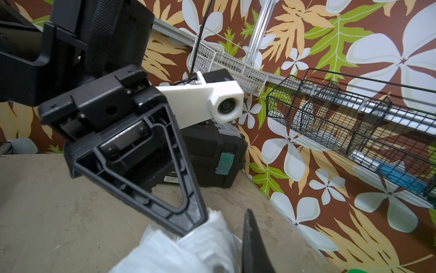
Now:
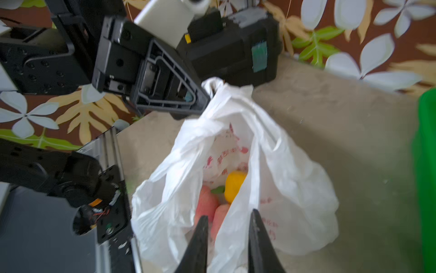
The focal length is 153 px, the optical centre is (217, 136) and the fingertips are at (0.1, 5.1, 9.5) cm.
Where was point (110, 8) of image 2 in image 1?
[127, 58]
